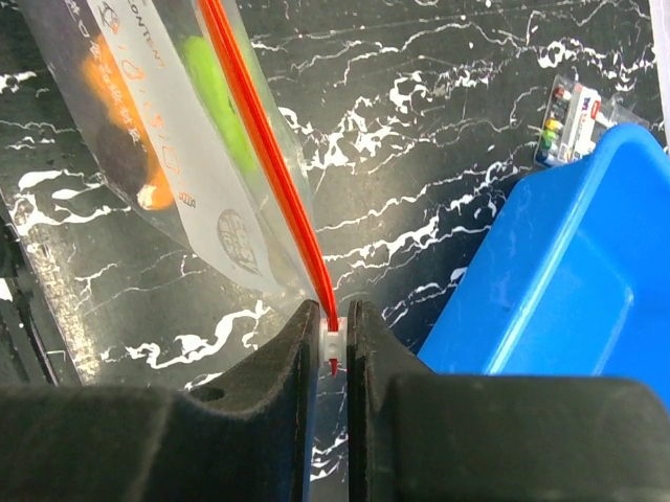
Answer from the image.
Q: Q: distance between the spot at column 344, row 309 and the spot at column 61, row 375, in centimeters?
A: 22.1
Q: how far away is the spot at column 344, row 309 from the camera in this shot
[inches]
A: 16.1
